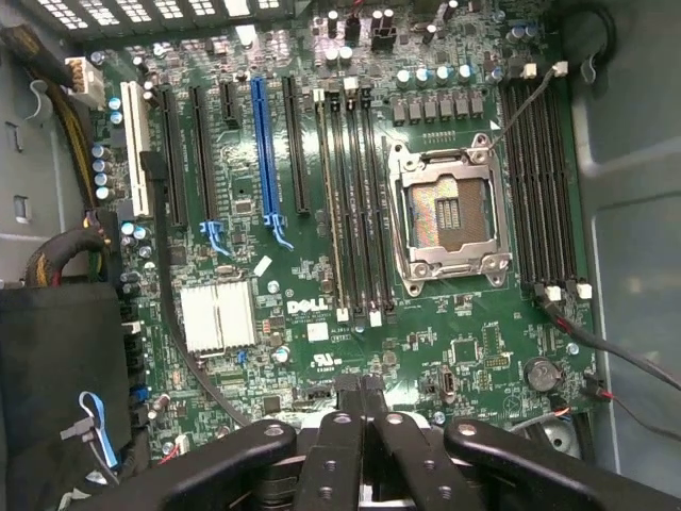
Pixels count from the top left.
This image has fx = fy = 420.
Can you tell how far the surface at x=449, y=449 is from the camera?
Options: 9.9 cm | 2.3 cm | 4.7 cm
9.9 cm
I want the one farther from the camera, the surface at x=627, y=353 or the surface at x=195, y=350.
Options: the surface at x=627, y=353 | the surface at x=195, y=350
the surface at x=195, y=350
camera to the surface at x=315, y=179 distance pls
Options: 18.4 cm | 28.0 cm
28.0 cm
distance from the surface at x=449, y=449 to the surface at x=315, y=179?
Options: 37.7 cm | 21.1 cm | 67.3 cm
21.1 cm
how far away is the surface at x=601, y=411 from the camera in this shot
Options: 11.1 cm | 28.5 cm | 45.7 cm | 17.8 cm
28.5 cm
